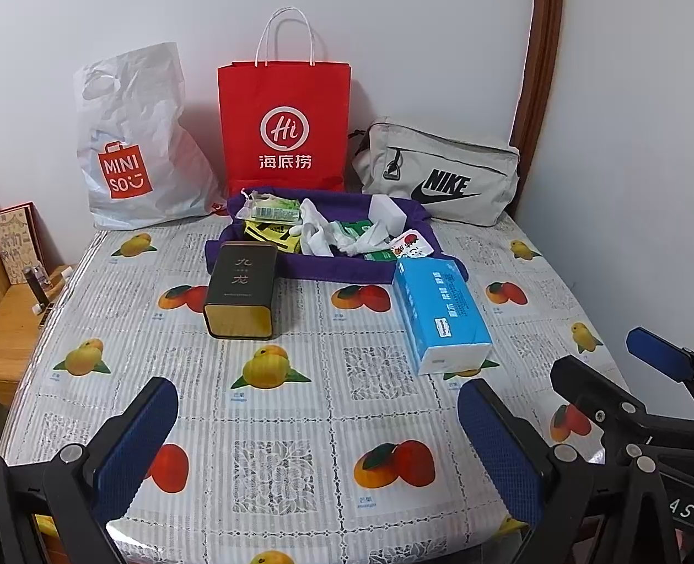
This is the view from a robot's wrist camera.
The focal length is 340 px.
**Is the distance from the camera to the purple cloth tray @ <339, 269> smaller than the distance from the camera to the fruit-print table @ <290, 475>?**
No.

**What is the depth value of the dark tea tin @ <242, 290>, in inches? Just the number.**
14.8

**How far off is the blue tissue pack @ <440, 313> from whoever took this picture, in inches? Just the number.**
15.3

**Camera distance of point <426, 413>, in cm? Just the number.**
35.0

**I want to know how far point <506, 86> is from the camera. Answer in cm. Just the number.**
68.6

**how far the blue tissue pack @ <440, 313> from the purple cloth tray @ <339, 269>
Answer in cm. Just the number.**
16.4

